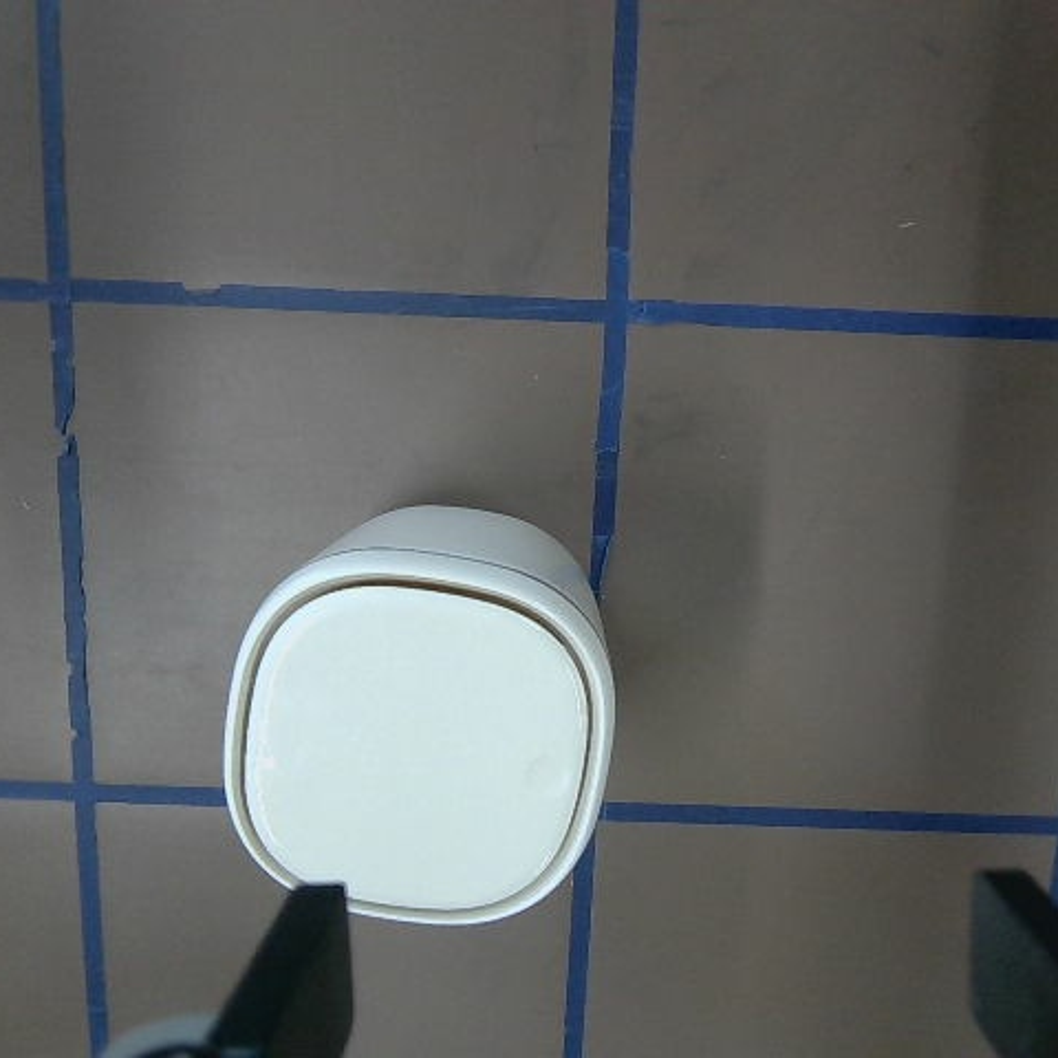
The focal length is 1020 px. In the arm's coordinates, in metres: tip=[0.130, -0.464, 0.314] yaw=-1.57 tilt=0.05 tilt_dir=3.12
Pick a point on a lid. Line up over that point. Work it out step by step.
Lid: at (413, 715)
Where the gripper would land: (606, 560)
Gap right in the picture ~ -0.069 m
Gap up in the picture ~ -0.028 m
Picture right, in the arm's axes = (cos(yaw), sin(yaw)) = (cos(-1.57), sin(-1.57)) = (0.001, -1.000)
Picture up, in the arm's axes = (-sin(yaw), cos(yaw)) = (1.000, 0.001)
Move = gap right * picture right + gap up * picture up = -0.069 * (0.001, -1.000) + (-0.028) * (1.000, 0.001) = (-0.028, 0.069) m
Target = tip + move = (0.130, -0.464) + (-0.028, 0.069) = (0.102, -0.395) m
Distance to move = sqrt((-0.028)**2 + 0.069**2) = 0.074 m
Lined up before the move (within 0.02 m)? 0.074 >= 0.02, so no
